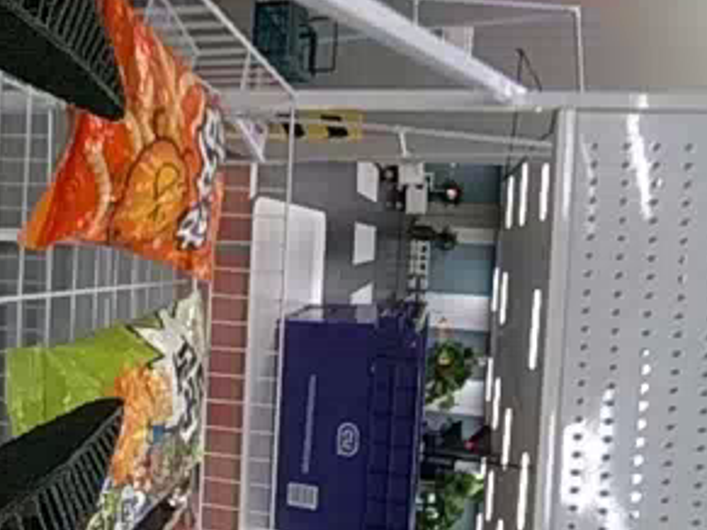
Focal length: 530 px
### Depth estimate for the green bag @ (52, 380), please. (Unit: meters) Leave out the unit.
0.291

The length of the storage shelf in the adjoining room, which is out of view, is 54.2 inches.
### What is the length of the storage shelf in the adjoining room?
The storage shelf in the adjoining room is 54.2 inches long.

### Which one is closer up, the spot at (144, 446) or the spot at (100, 511)?
spot at (100, 511)

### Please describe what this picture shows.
The picture is a sideways view of two colourful snack bags by white wire racking, with two black ribbed gripper fingers at the edge and a room containing a large container, plants and ceiling lights in the background.

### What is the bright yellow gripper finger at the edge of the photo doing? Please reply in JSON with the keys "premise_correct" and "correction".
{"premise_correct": false, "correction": "The gripper fingers in the photo are black, not bright yellow."}

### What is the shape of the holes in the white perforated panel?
Small and round.

